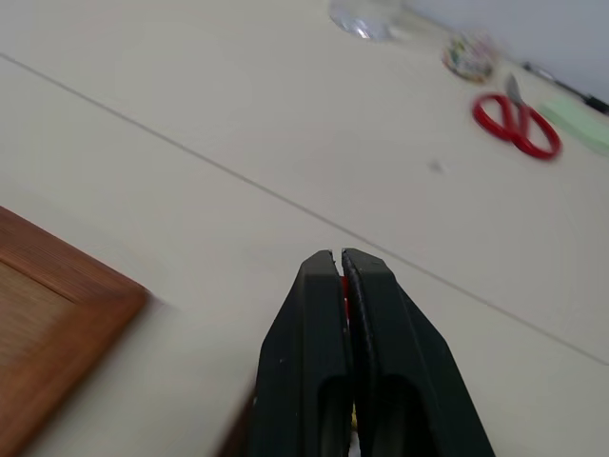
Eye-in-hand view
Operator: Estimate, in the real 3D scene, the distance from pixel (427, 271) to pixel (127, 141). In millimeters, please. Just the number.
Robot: 192
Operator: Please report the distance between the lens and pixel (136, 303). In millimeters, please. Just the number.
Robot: 146
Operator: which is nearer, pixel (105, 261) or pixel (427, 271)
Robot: pixel (105, 261)
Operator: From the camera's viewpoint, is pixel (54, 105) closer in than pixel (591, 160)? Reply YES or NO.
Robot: YES
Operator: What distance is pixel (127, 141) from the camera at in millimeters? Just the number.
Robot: 217
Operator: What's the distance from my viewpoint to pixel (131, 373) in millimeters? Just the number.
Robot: 140
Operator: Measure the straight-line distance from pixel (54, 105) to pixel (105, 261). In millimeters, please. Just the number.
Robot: 117
